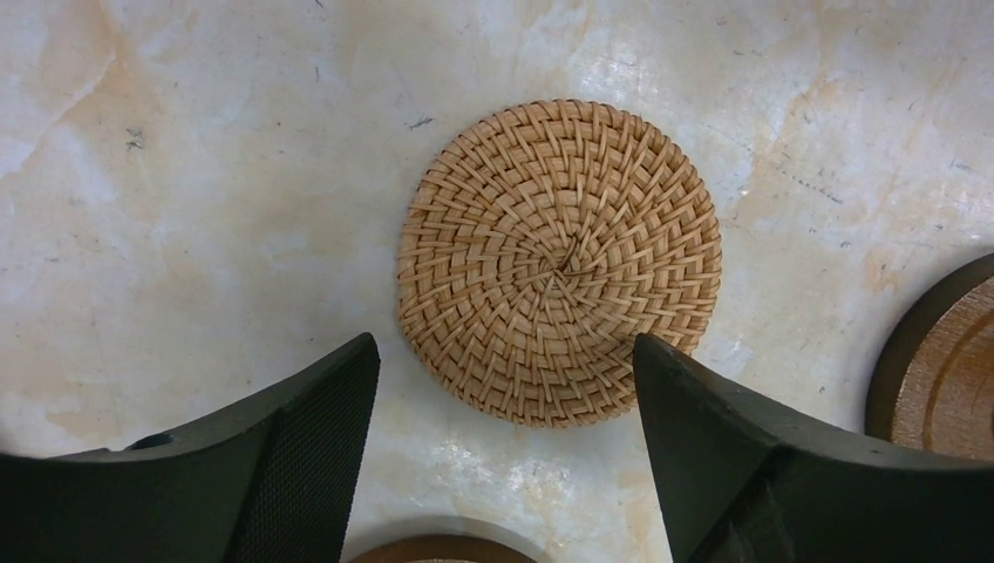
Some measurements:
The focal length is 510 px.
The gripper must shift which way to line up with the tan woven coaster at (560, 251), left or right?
right
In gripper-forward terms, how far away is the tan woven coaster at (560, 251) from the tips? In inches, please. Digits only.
0.9
